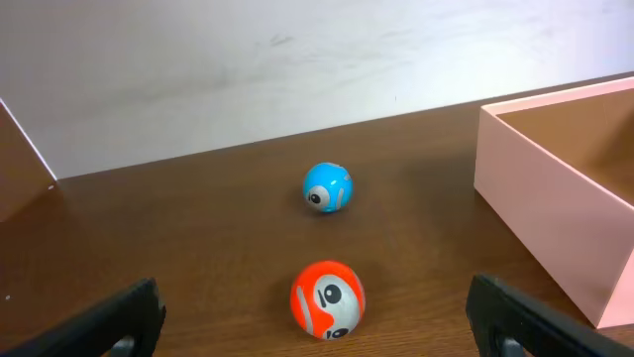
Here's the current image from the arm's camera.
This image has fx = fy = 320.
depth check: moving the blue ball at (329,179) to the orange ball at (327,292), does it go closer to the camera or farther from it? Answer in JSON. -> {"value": "closer"}
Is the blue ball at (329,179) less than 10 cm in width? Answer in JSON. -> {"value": true}
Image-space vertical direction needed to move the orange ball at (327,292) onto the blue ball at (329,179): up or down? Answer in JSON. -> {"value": "up"}
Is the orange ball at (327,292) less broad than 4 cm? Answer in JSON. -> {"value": false}
